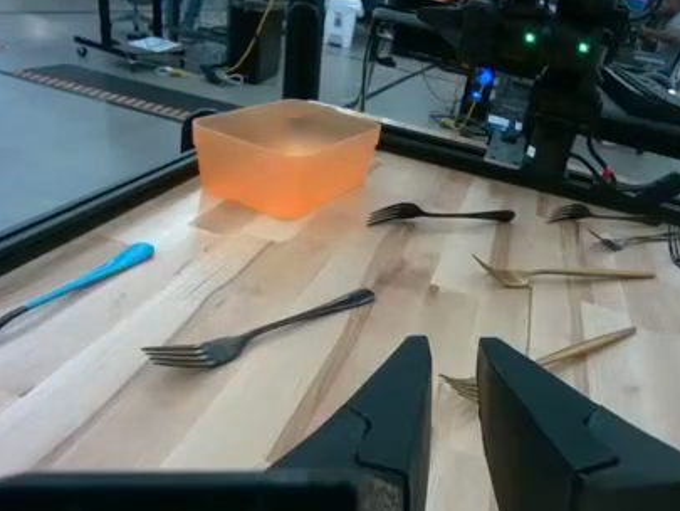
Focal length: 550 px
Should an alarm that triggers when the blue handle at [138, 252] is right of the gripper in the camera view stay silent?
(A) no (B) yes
(B)
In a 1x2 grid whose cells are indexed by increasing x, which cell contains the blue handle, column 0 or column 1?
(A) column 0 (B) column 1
(A)
